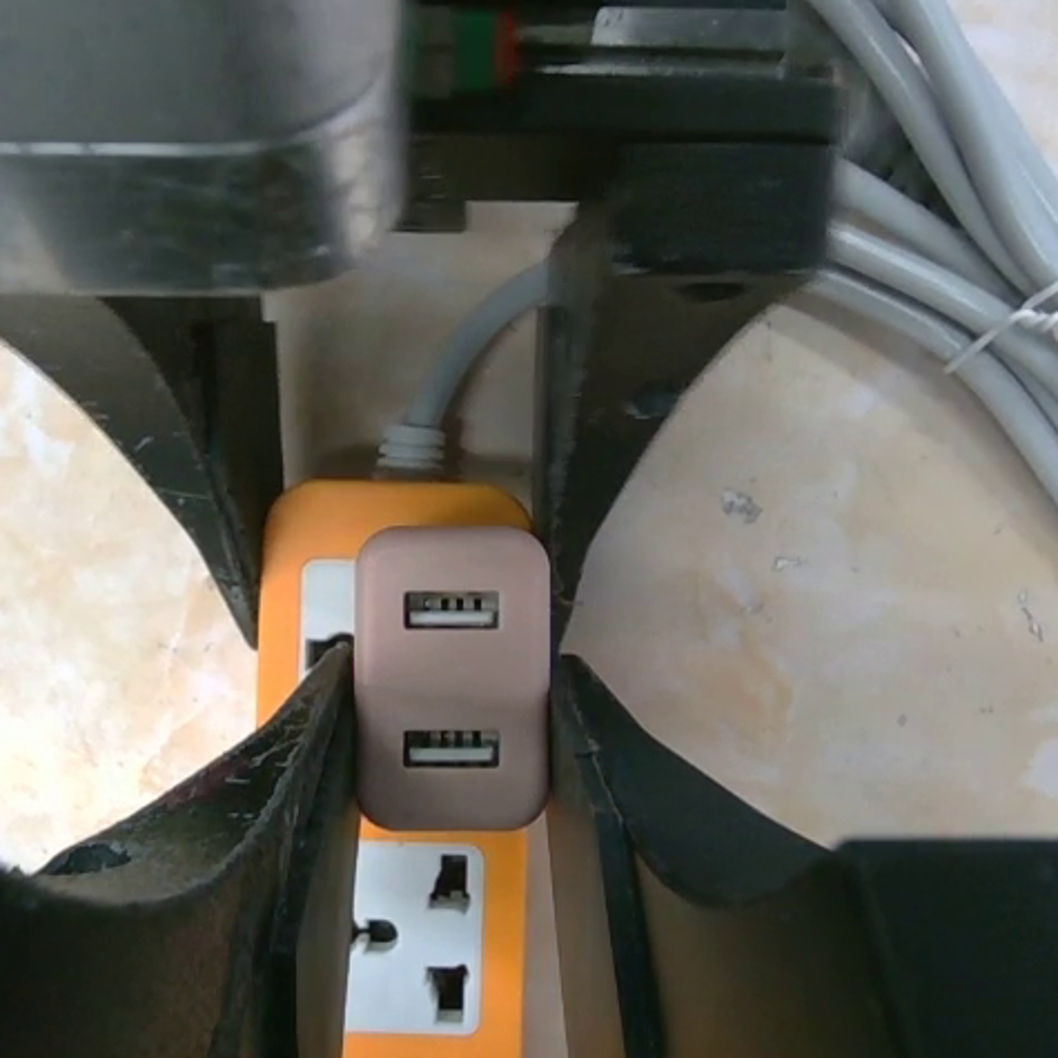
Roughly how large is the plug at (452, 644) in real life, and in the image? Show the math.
Real size ≈ 3.9 cm
Opposite edges: (452, 529), (452, 829)
Size in pixels = 829 - 529 = 300 px
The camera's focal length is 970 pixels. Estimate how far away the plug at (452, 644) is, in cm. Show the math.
Depth = focal length * real size / size in pixels = 970 * 3.9 / 300 = 12.6 cm
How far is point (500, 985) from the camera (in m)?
0.169
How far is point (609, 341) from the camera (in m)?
0.112
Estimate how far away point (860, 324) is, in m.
0.200
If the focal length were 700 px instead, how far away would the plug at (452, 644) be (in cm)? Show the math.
Depth = focal length * real size / size in pixels = 700 * 3.9 / 300 = 9.1 cm
